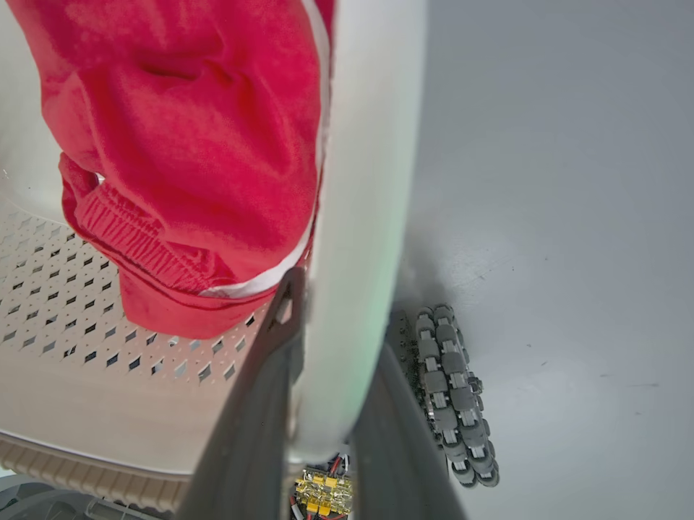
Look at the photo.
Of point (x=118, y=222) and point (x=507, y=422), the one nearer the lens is point (x=118, y=222).
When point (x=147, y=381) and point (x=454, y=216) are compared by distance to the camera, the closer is point (x=147, y=381).
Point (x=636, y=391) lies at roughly 493 mm from the camera.
